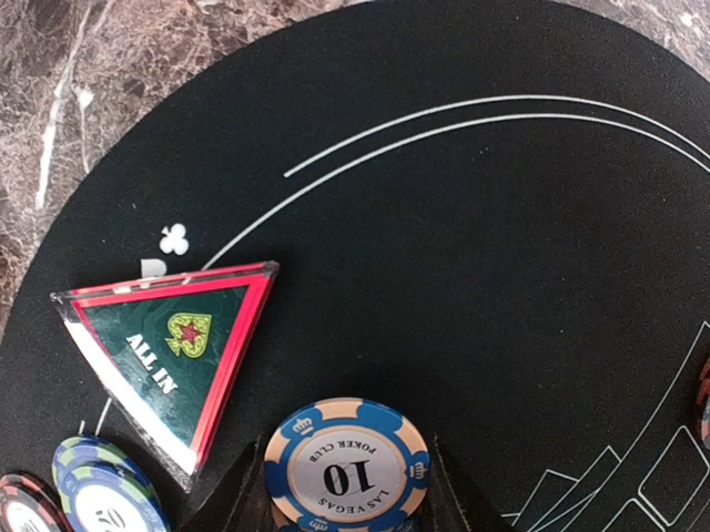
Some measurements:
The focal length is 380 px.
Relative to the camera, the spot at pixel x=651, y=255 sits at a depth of 103 mm.
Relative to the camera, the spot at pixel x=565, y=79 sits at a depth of 105 mm.
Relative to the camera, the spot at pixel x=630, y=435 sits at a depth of 99 mm.
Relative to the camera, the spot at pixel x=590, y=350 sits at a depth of 100 mm.
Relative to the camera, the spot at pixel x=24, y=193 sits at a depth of 100 mm.
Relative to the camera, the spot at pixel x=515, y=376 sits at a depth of 99 mm.
